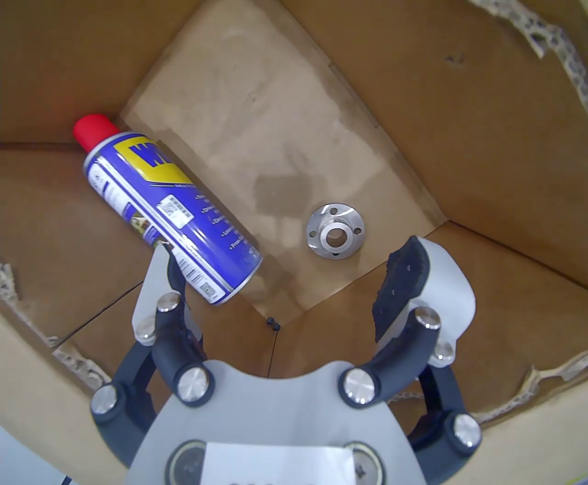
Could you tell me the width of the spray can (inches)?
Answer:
2.3 inches
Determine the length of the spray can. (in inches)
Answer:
7.6 inches
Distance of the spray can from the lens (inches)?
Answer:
6.4 inches
